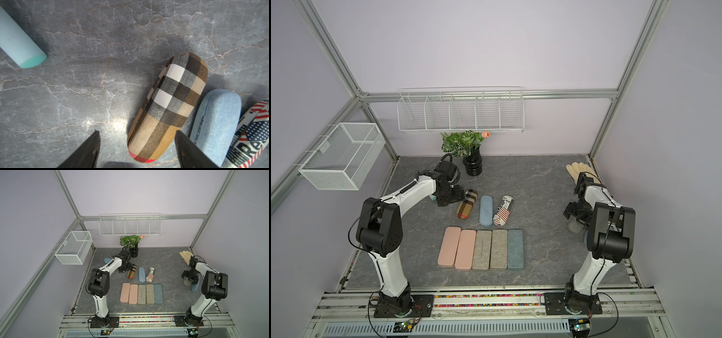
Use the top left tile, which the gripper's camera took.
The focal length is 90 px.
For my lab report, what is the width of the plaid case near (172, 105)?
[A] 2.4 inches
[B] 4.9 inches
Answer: A
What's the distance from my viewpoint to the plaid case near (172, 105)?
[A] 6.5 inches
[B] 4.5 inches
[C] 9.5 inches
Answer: B
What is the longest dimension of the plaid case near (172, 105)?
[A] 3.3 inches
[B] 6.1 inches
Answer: B
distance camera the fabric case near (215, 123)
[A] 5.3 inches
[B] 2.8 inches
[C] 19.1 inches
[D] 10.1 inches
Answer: A
